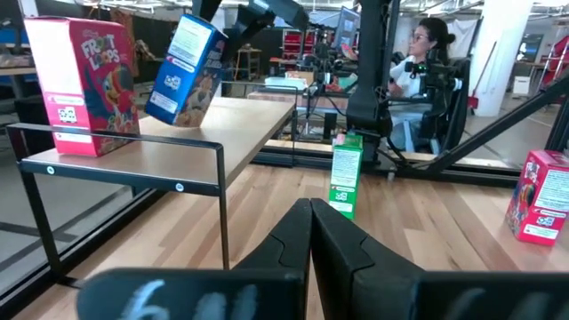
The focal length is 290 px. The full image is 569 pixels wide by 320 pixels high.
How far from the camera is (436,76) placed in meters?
1.532

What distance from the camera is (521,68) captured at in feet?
14.580

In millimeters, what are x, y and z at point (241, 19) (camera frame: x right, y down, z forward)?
(-52, -166, 332)

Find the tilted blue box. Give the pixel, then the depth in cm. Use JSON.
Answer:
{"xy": [185, 69], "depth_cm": 32.7}

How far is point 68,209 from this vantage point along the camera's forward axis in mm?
2001

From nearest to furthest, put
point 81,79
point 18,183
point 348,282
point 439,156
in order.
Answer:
point 348,282
point 81,79
point 439,156
point 18,183

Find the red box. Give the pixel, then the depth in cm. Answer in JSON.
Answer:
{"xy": [83, 84], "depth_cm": 24.8}

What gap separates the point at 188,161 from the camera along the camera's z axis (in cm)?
28.0

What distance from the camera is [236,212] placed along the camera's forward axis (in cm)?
47.8

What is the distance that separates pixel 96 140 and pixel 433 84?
65.73 inches

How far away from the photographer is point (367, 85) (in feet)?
1.835

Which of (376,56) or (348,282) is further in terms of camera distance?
(376,56)

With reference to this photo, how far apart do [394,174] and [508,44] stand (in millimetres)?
5134

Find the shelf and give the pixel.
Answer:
(196, 133)

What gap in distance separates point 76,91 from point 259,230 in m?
0.282

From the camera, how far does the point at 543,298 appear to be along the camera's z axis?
0.036m

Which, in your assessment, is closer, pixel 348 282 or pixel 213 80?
pixel 348 282

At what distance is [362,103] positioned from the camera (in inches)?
22.51

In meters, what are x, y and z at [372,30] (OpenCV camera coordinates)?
(0.156, -0.241, 0.524)

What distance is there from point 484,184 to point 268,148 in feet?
1.596
